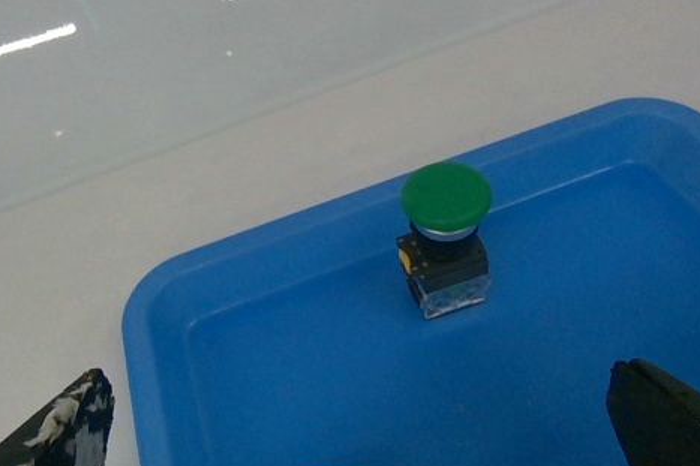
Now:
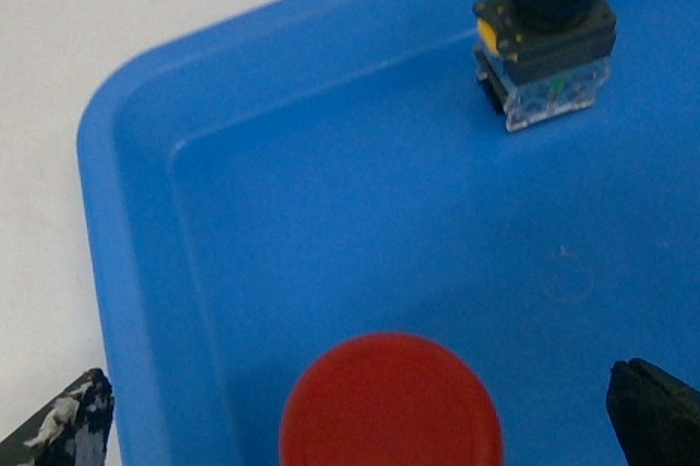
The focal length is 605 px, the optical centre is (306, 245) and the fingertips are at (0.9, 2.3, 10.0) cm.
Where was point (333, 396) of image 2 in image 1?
out of view
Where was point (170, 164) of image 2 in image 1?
[186, 338]
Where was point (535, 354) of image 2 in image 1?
out of view
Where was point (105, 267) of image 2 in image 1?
[142, 419]
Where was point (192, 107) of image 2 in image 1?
[203, 295]
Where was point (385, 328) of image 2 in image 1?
out of view
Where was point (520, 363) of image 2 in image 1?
out of view
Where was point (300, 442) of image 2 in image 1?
out of view
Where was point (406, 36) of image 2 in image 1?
[357, 247]
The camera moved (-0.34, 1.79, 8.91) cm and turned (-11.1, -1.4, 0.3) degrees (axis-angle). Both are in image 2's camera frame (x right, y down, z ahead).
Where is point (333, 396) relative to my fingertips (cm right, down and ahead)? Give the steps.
Match in image 1: out of view, so can't triangulate
Depth ≈ 10.4 cm
Right of the camera = (x − centre x) × depth / focal length = (333 − 306) × 10.4 / 605 = 0.5 cm
Down from the camera = (y − centre y) × depth / focal length = (396 − 245) × 10.4 / 605 = 2.6 cm
Offset = (right, down, depth) − fingertips = (0.5, 2.6, 10.4) − (0.9, 2.3, 10.0) = (-0.4, 0.3, 0.4) cm
If I closed now, would that point be between the fingertips? yes
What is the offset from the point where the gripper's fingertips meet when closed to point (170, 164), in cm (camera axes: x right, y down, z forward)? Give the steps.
Match in image 1: (186, 338)
Lens distortion: small
Without the rotation = (186, 338) rotated by (11.1, 1.4, -0.3) degrees = (203, 220)
Shift in y = 220 − 164 = 56 px
Pixels from centre = 220 − 245 = -25 px
Depth = (focal length × move down − pixels from centre × move ahead) / shift = (605 × 1.79 − (-25) × 8.91) / 56 = (1082.95 − (-222.75)) / 56 = 1305.7 / 56 = 23.3 cm
Right of the camera = (x − centre x) × depth / focal length = (170 − 306) × 23.3 / 605 = -5.2 cm
Down from the camera = (y − centre y) × depth / focal length = (164 − 245) × 23.3 / 605 = -3.1 cm
Offset = (right, down, depth) − fingertips = (-5.2, -3.1, 23.3) − (0.9, 2.3, 10.0) = (-6.1, -5.4, 13.3) cm
If I closed now, would that point be between the fingertips? no
